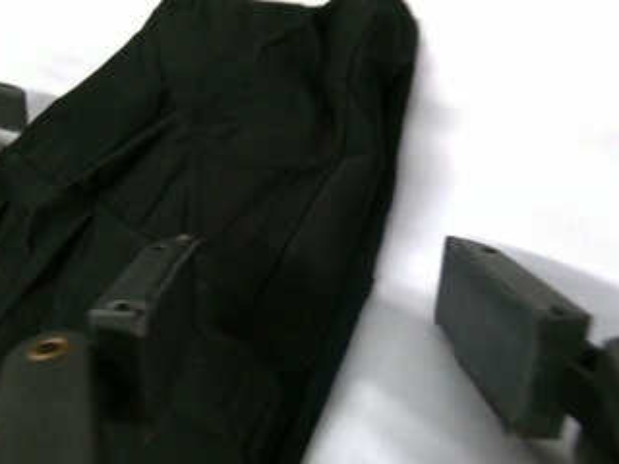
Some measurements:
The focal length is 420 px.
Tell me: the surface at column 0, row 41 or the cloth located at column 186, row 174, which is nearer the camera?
the cloth located at column 186, row 174

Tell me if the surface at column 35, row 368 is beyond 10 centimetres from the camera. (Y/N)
N

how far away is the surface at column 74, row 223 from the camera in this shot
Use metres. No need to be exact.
0.15 metres

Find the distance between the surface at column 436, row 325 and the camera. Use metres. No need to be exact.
0.11 metres

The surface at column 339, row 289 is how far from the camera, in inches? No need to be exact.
5 inches

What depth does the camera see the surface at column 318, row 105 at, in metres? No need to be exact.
0.13 metres

